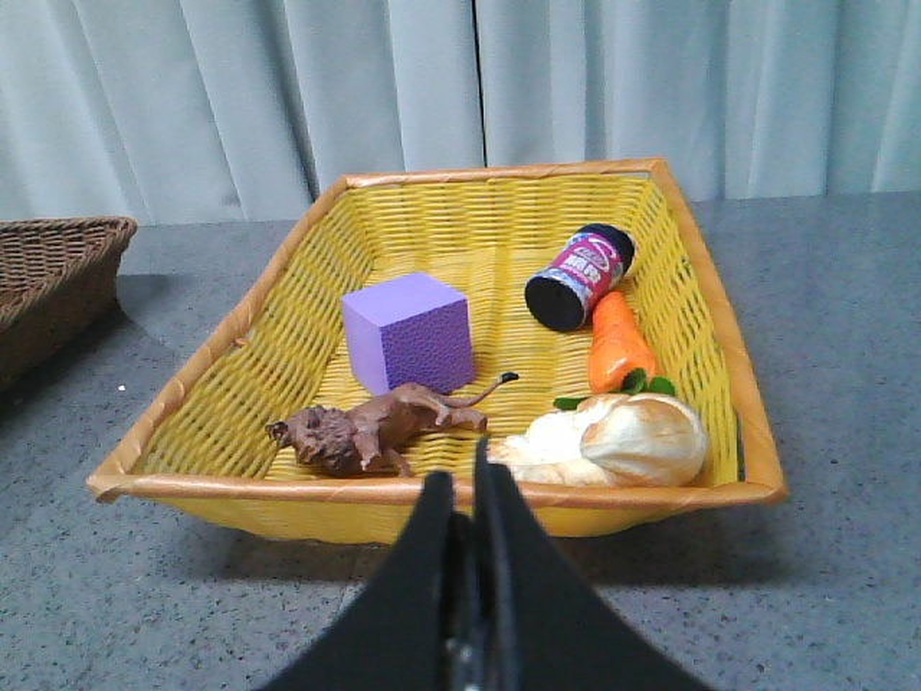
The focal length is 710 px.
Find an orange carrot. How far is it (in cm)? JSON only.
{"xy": [619, 351], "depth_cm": 39.6}
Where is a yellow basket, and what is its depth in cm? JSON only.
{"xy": [478, 229], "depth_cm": 62.1}
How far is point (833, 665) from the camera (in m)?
0.272
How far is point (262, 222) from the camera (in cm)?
79.6
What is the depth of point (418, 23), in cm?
66.9
